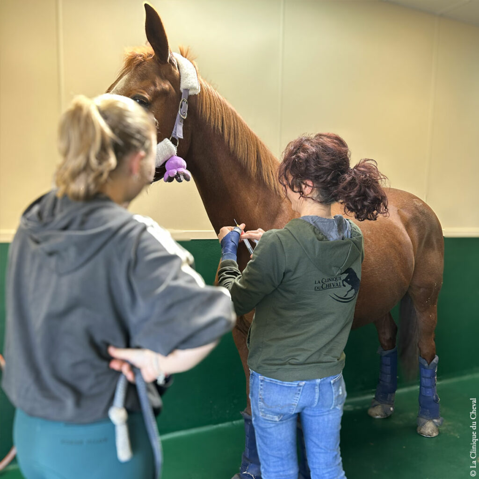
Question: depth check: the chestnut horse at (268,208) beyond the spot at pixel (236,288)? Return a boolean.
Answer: True

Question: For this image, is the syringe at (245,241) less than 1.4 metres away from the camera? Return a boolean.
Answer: False

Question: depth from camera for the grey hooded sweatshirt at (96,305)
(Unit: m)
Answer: About 1.456 metres.

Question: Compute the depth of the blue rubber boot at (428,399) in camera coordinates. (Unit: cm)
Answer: It's about 325.9 centimetres away.

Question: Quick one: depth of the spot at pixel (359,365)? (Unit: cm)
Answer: It's about 373.2 centimetres away.

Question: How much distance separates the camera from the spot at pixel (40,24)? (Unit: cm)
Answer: Looks like 271.0 centimetres.

